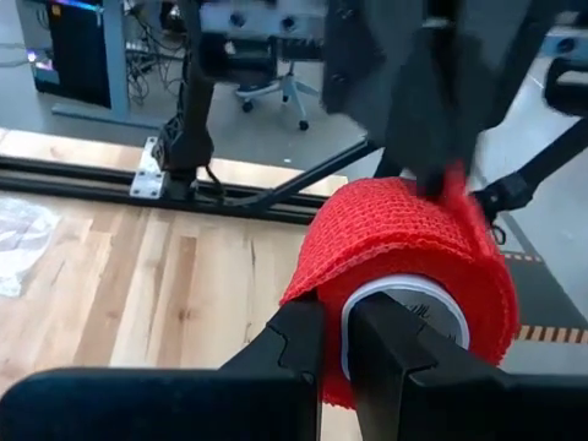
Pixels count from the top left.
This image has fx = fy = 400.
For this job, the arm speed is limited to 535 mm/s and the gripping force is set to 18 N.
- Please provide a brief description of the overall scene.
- A dark gripper holds a roll of textured, fabric-like material by its core above a wooden work surface, with other dark robotic equipment close to the roll. Dark rails run along the work surface, and a piece of clear plastic lies at the left. A wheeled chair base and cables are visible on the floor in the background.
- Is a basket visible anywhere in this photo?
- No, there is no basket visible in the photo.
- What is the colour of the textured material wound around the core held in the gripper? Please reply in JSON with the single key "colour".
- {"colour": "red"}
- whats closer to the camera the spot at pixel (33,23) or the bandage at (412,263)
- the bandage at (412,263)
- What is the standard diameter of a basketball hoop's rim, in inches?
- 18 inches
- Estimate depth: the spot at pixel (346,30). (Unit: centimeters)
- 13.5cm
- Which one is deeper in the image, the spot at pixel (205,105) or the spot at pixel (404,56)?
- the spot at pixel (205,105)
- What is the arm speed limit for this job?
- 535 mm/s
